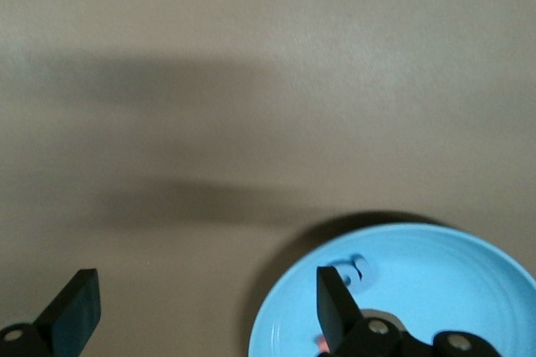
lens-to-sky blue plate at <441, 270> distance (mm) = 242
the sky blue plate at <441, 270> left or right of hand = right
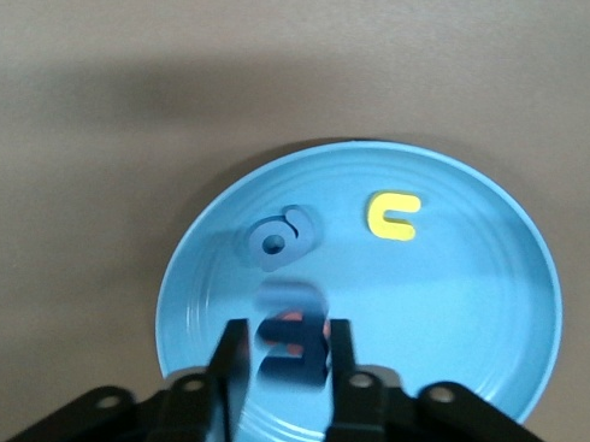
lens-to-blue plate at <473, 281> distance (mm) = 237
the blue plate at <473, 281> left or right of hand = right
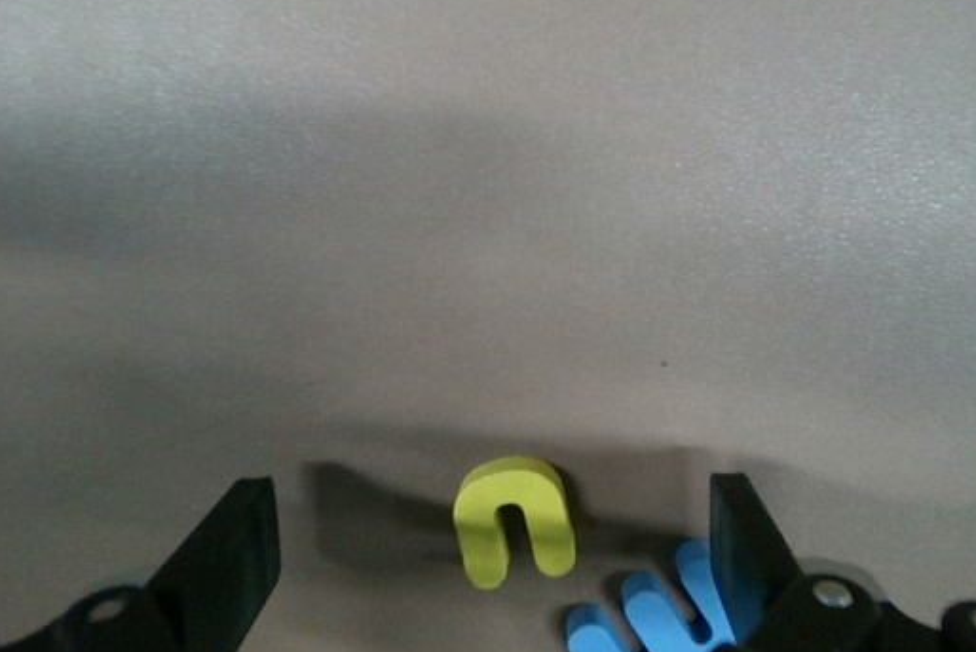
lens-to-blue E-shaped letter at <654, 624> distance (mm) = 152
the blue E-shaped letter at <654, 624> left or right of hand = right
